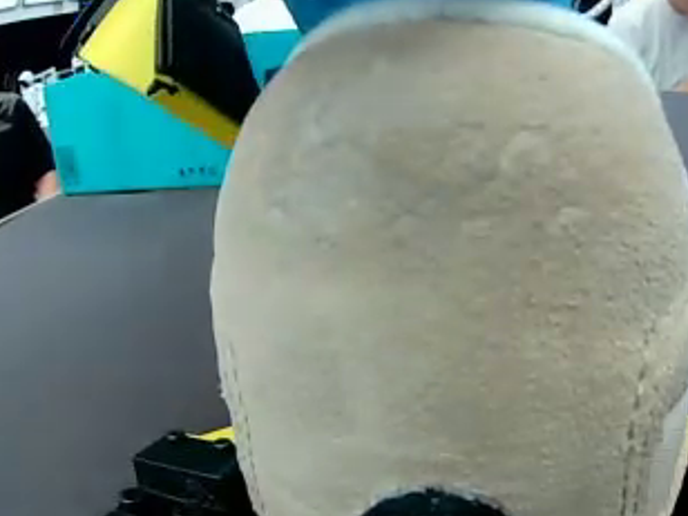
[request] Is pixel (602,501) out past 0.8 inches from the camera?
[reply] Yes
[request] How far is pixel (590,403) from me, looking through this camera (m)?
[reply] Its depth is about 0.044 metres.
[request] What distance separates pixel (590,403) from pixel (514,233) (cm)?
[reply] About 2.0 centimetres.
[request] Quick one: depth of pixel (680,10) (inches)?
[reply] 33.9 inches.
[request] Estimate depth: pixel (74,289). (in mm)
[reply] It's 289 millimetres away.
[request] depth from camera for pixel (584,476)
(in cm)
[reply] About 4.4 centimetres from the camera.
